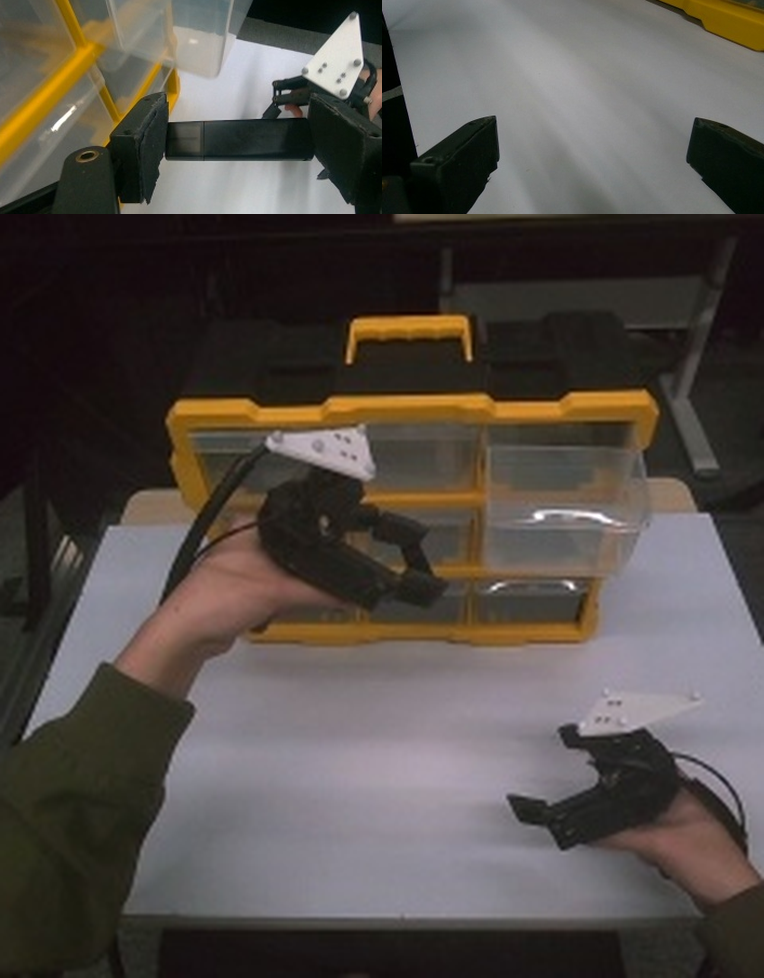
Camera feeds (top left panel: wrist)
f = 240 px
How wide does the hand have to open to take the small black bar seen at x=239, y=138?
15 millimeters.
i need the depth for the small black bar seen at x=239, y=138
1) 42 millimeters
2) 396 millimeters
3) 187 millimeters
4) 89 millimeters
4
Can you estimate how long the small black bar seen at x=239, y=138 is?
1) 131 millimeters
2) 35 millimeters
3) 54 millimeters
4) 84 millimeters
3
